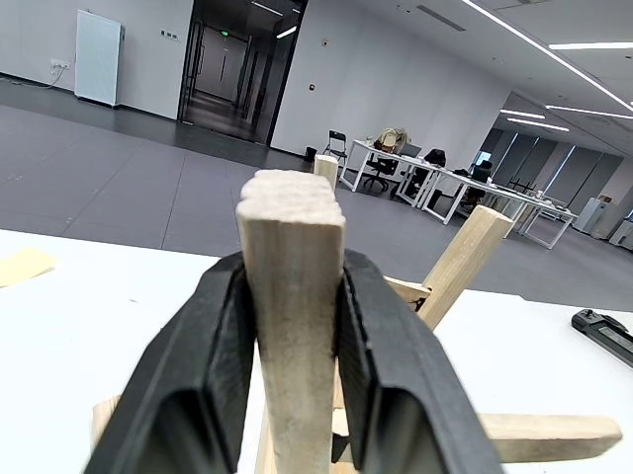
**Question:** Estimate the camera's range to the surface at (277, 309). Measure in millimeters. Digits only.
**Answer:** 76

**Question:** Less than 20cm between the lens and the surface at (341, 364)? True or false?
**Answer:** true

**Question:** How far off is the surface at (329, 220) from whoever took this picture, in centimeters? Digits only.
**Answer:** 6.7

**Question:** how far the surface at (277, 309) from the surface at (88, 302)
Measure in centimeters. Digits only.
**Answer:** 36.2

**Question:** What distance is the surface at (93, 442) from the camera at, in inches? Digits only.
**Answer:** 8.7

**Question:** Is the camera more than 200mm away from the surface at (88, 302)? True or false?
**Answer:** true

